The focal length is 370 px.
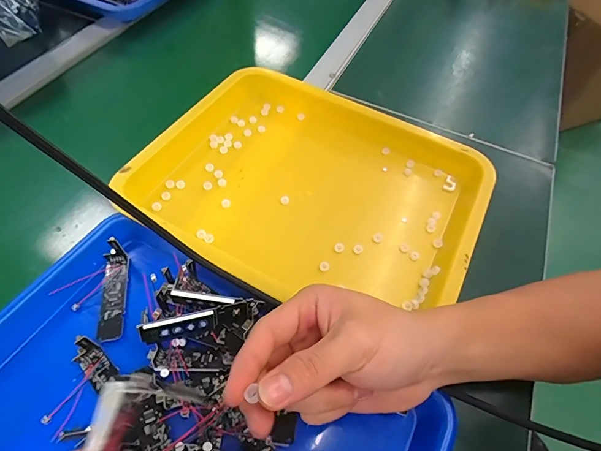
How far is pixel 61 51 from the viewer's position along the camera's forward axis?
53.2 cm

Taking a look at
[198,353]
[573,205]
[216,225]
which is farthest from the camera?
[573,205]

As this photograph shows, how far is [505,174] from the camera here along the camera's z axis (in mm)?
471

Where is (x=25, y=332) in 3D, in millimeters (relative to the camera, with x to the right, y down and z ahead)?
(-220, 86, 294)

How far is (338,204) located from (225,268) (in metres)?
0.140

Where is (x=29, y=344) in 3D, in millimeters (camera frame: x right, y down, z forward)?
(-216, 95, 292)

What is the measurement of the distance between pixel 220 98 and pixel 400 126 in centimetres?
21.6

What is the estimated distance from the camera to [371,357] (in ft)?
0.632

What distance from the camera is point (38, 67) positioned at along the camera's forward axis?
0.515m

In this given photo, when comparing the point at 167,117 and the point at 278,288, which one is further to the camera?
the point at 167,117

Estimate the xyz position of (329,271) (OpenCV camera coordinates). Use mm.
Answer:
(26, 43, 341)

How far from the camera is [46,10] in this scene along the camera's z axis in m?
0.585

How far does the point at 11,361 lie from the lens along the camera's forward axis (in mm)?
283

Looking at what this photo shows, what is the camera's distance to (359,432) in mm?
267

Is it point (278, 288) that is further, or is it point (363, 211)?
point (363, 211)

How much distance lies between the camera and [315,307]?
215mm

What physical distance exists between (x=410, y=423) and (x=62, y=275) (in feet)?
0.984

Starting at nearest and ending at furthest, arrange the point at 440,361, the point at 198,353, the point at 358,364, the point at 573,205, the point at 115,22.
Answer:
1. the point at 358,364
2. the point at 440,361
3. the point at 198,353
4. the point at 115,22
5. the point at 573,205

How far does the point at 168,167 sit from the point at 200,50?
47.4cm

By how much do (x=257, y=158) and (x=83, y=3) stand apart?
1.388 feet

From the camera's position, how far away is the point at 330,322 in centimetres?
21.1

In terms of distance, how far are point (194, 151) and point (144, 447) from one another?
290mm

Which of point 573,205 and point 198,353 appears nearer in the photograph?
point 198,353
